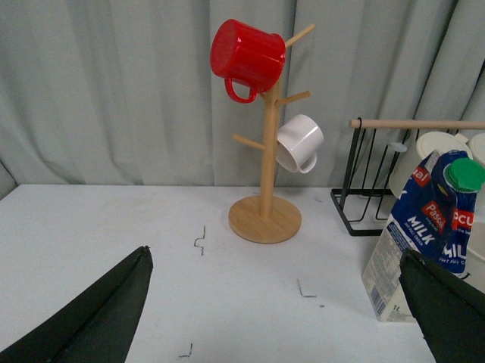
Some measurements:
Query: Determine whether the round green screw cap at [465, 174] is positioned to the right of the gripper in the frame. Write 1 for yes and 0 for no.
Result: 1
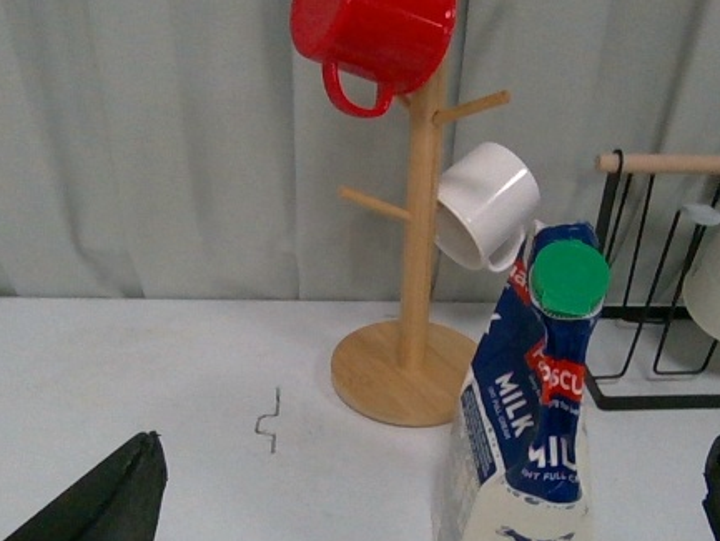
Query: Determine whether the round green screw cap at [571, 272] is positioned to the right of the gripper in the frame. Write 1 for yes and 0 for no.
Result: 1
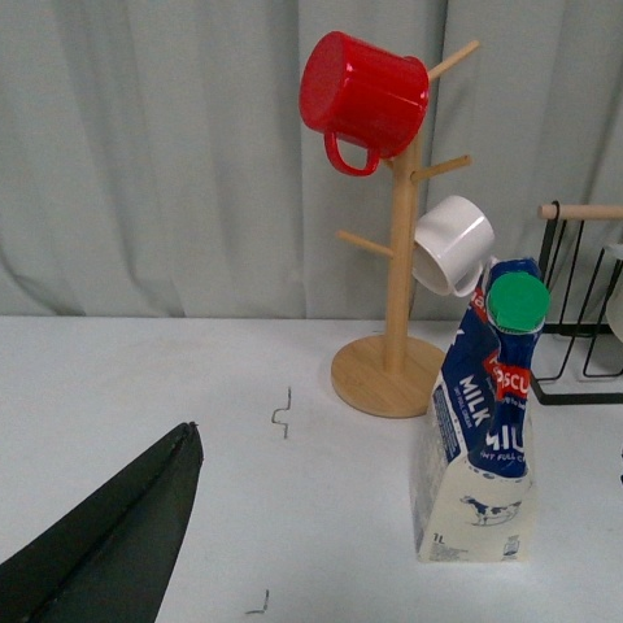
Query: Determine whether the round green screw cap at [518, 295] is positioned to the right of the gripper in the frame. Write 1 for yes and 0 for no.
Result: 1
